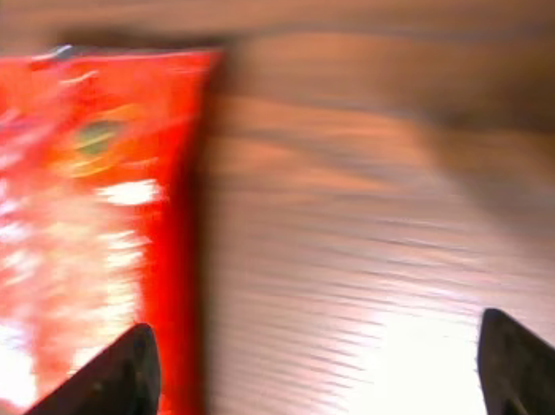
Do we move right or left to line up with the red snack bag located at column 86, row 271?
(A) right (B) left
B
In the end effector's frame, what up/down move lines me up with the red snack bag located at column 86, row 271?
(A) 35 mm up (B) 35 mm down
B
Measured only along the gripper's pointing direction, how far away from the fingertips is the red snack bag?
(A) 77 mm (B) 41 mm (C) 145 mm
A
